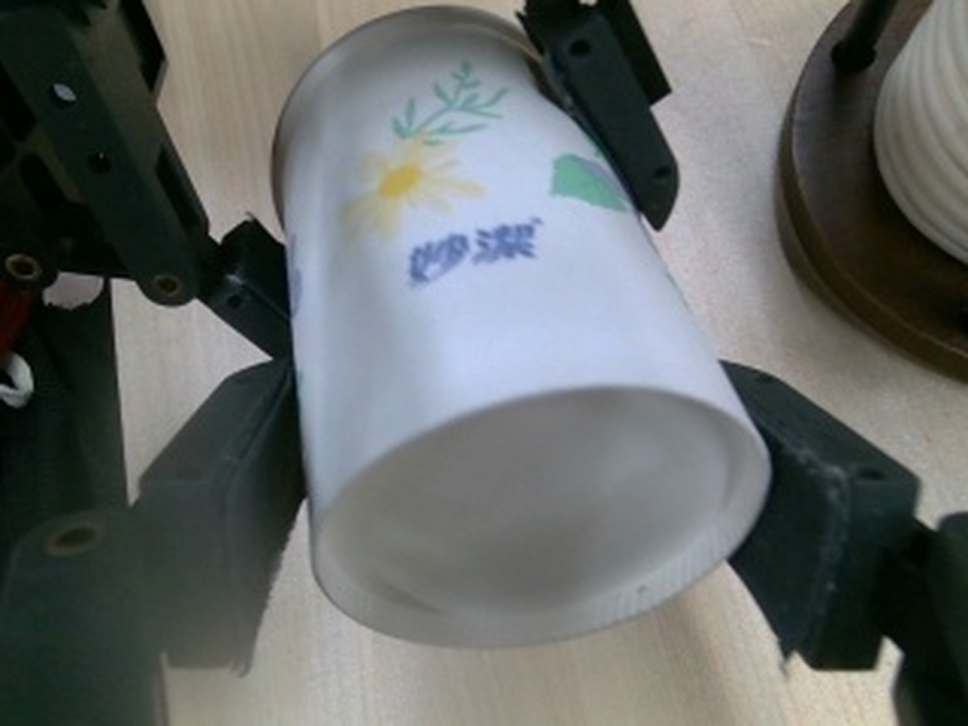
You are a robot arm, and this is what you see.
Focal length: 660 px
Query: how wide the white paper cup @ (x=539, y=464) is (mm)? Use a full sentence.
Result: The real width of the white paper cup @ (x=539, y=464) is roughly 42 mm.
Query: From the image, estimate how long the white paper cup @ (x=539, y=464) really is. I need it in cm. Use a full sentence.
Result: The true length of the white paper cup @ (x=539, y=464), not its pixel size, is 9 cm.
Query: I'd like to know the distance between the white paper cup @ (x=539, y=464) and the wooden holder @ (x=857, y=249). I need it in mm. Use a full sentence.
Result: A string stretched from the white paper cup @ (x=539, y=464) to the wooden holder @ (x=857, y=249) would measure 111 mm.
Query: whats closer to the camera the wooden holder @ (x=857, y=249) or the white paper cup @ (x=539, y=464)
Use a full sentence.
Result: Of the wooden holder @ (x=857, y=249) and the white paper cup @ (x=539, y=464), the camera is closer to the white paper cup.
